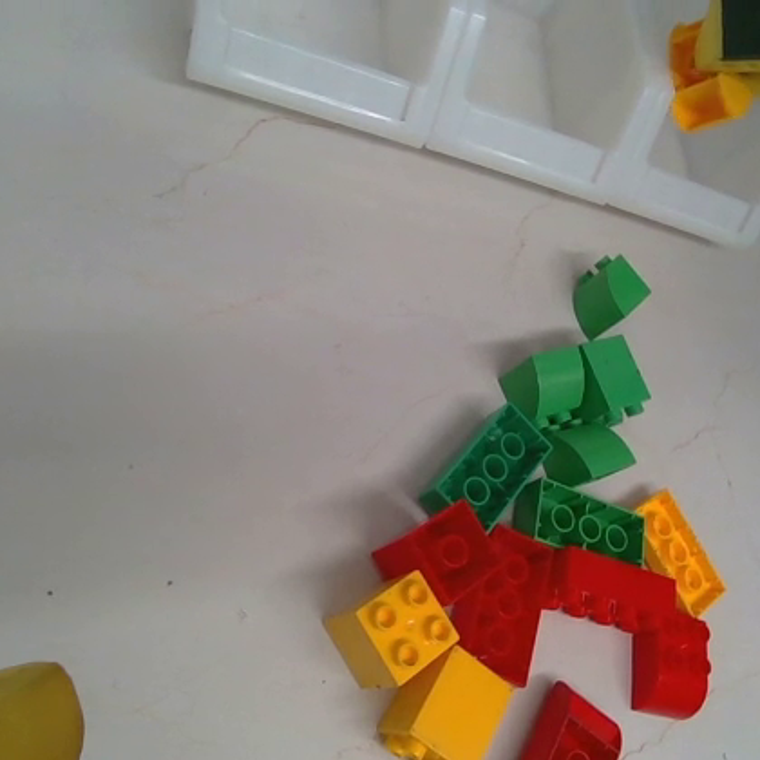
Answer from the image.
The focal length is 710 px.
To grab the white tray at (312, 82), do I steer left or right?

left

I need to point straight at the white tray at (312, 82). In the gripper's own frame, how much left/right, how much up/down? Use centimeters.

left 5.6 centimeters and up 7.7 centimeters

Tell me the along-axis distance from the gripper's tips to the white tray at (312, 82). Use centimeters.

31.1 centimeters

